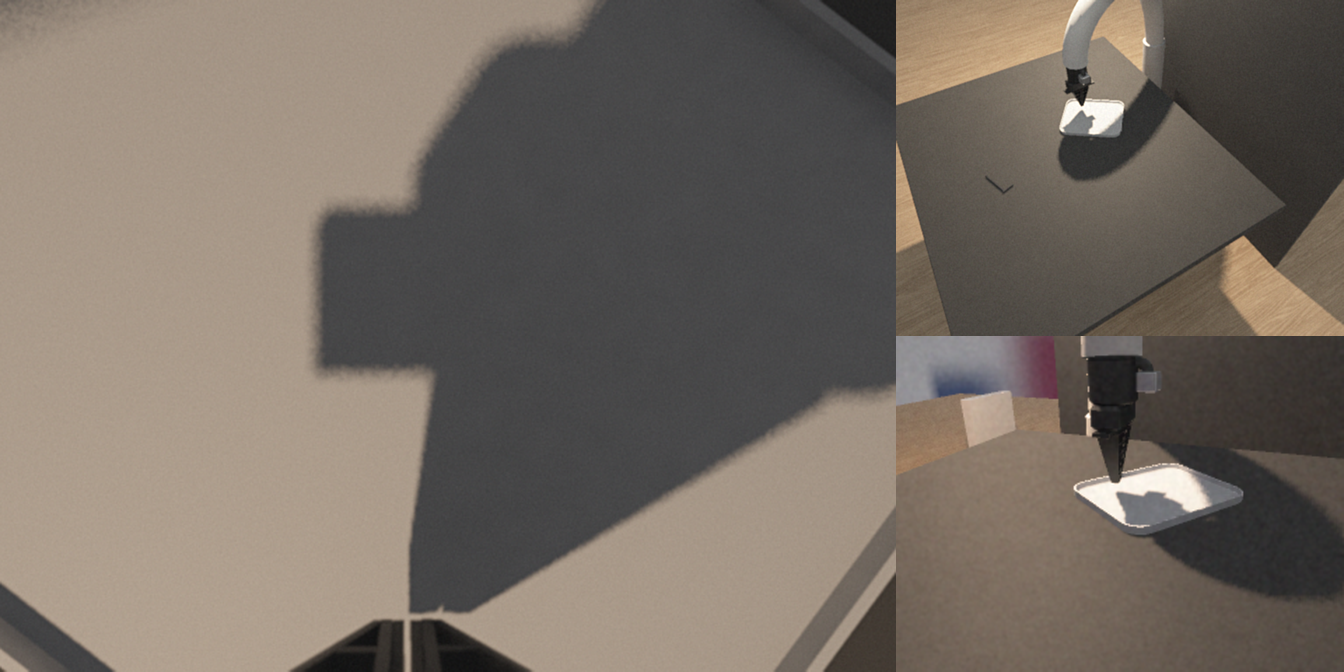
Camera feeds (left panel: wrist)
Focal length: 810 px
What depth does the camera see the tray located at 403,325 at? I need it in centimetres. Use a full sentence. The tray located at 403,325 appears at a camera distance of 13.7cm.
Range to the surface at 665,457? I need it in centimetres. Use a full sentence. In this image, the depth of the surface at 665,457 is roughly 13.9cm.
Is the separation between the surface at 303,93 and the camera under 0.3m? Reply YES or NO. YES
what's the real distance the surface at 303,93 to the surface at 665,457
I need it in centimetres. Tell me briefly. Straight-line distance, the surface at 303,93 to the surface at 665,457: 8.8cm.
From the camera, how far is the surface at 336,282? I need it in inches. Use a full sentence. The range from the camera to the surface at 336,282 is 5.4in.
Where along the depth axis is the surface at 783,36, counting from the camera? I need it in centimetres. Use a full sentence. The z-distance from the camera to the surface at 783,36 is 14.2cm.
